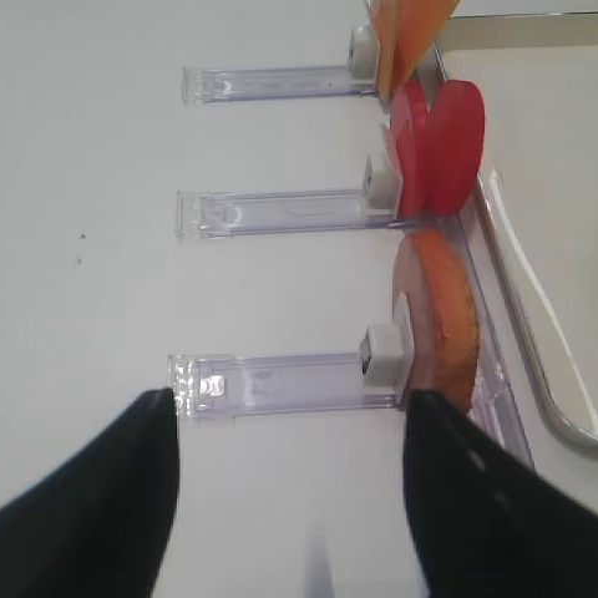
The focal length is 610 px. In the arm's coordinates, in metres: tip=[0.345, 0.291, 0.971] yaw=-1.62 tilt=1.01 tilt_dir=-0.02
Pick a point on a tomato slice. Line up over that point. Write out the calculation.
Tomato slice: pixel (455, 123)
Going straight down, the gripper lands at: (307, 588)
Gap right in the image ≈ 0.094 m
Gap up in the image ≈ 0.230 m
Image right, in the arm's axes = (cos(yaw), sin(yaw)) = (cos(-1.62), sin(-1.62)) = (-0.049, -0.999)
Image up, in the arm's axes = (-sin(yaw), cos(yaw)) = (0.999, -0.049)
Move = gap right * image right + gap up * image up = 0.094 * (-0.049, -0.999) + 0.230 * (0.999, -0.049) = (0.225, -0.105) m
New position = tip + move = (0.345, 0.291) + (0.225, -0.105) = (0.570, 0.186) m
Distance to move = sqrt(0.225^2 + (-0.105)^2) = 0.248 m
Lined up already (within 0.02 m)? 0.248 >= 0.02, so no
